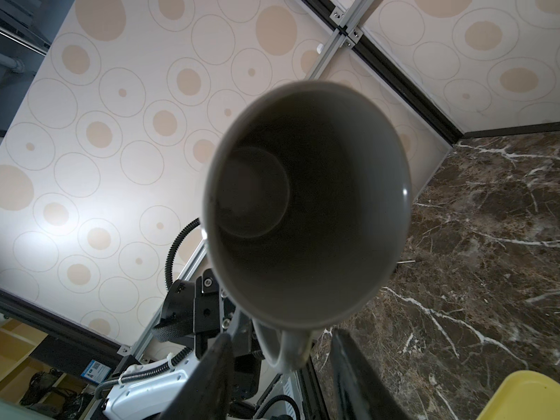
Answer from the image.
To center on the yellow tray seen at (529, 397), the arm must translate right.
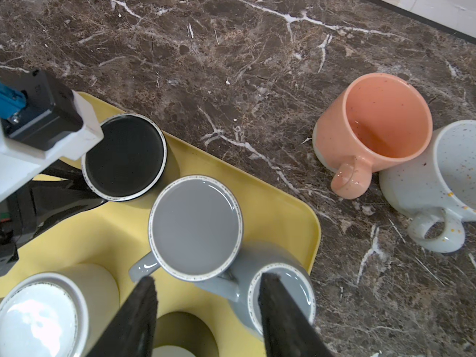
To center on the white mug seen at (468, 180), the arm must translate right.
